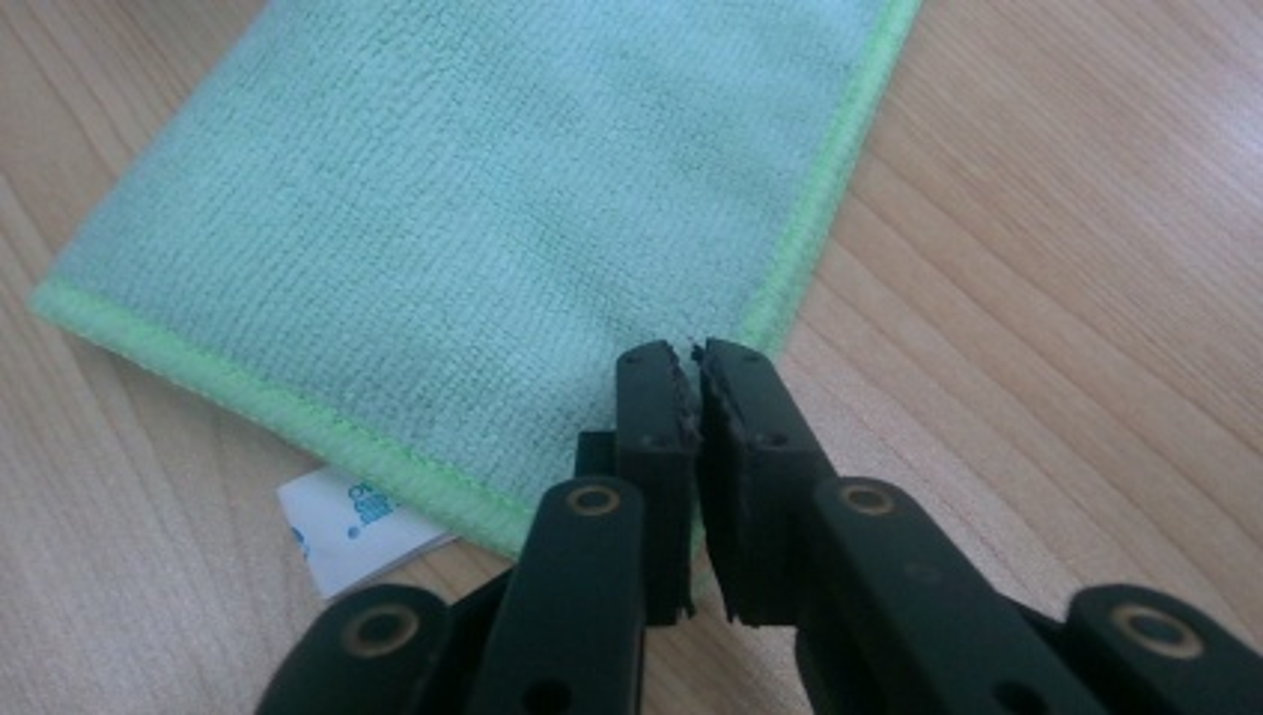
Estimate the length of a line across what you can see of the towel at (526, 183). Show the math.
Physical size ≈ 12.1 cm
Edges: (243, 36), (787, 320)
Size in pixels = sqrt((787 - 243)^2 + (320 - 36)^2) = 614 px
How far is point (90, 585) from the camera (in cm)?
10.8
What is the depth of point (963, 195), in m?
0.135
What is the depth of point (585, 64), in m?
0.128
